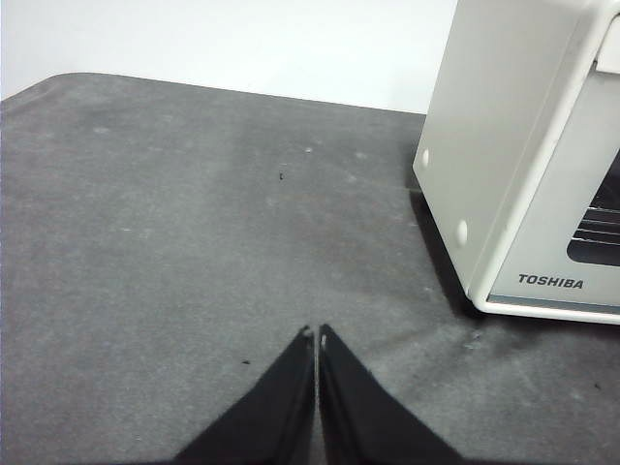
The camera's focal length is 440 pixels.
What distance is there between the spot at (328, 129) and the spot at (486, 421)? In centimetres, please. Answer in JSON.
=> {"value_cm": 44.6}
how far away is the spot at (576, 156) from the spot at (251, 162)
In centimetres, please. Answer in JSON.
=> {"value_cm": 33.7}
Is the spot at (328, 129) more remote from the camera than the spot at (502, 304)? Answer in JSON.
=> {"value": true}
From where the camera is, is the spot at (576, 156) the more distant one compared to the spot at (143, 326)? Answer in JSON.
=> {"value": false}
